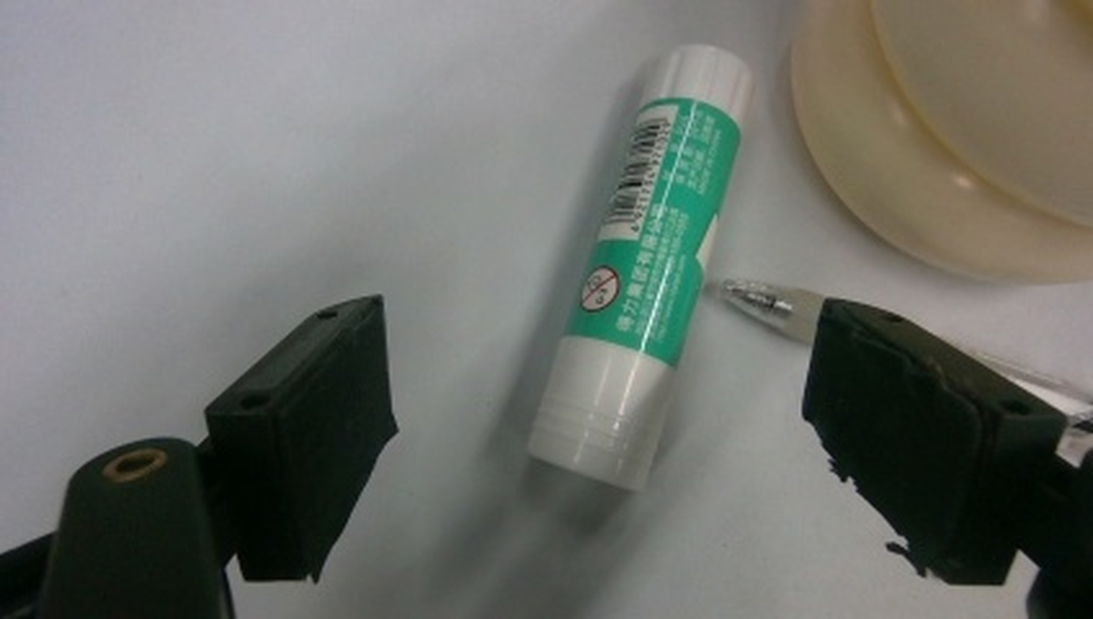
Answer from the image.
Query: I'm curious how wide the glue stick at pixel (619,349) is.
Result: 2.3 centimeters
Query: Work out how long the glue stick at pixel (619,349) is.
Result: 9.5 centimeters
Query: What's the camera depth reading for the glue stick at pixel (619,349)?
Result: 10.8 centimeters
